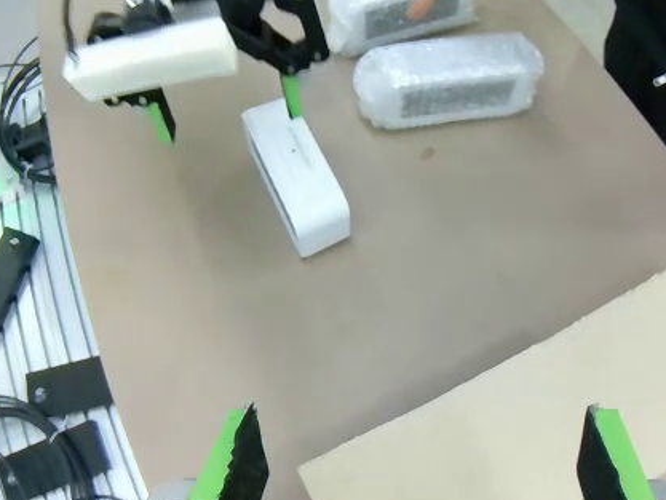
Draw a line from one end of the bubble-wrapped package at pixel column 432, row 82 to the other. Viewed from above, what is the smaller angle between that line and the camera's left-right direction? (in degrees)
8 degrees
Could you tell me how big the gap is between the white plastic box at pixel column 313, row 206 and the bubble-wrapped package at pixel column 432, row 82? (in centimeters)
6.3 centimeters
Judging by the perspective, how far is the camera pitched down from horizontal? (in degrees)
66 degrees
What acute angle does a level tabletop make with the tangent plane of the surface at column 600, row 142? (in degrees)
0 degrees
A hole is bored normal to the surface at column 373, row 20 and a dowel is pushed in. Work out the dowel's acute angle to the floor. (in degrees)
3 degrees
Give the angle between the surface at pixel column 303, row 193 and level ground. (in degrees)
4 degrees
